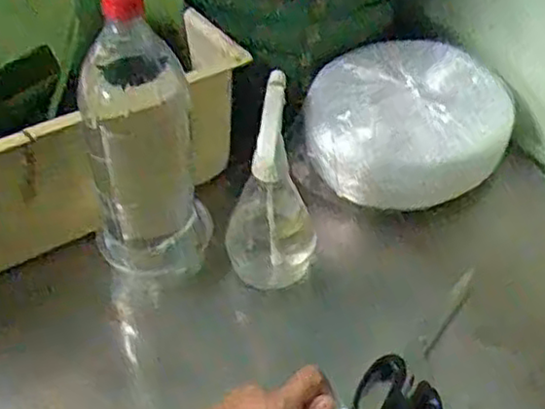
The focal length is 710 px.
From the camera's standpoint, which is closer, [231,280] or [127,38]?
[127,38]

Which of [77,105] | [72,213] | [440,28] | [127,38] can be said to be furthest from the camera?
[440,28]

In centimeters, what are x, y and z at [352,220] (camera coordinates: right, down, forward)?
(8.7, 1.7, 76.8)

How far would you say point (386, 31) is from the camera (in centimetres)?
88.2

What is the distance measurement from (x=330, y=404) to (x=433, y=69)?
482 millimetres

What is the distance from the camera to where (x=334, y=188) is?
768 millimetres

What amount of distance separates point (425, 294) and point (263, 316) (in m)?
0.170

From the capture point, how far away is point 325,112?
2.474ft

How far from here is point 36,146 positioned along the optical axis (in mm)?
635

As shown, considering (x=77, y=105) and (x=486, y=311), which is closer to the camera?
(x=77, y=105)

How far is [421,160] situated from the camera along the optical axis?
2.408 feet

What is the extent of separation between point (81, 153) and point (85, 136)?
0.016 meters

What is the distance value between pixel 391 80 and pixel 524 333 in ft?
1.008

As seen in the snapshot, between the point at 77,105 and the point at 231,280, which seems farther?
the point at 231,280

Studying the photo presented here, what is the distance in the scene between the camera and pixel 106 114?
2.082 feet

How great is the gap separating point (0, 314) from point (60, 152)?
18.4 centimetres

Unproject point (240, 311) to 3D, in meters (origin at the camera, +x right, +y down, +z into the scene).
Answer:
(-0.033, 0.111, 0.739)

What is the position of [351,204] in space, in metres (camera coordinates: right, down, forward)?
(0.087, -0.001, 0.774)

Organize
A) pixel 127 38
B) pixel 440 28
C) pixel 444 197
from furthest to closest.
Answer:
pixel 440 28, pixel 444 197, pixel 127 38

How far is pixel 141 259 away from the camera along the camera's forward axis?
0.694m

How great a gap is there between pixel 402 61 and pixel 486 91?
0.122m

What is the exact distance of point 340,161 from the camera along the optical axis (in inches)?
29.61

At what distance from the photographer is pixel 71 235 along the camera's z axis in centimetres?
72.8
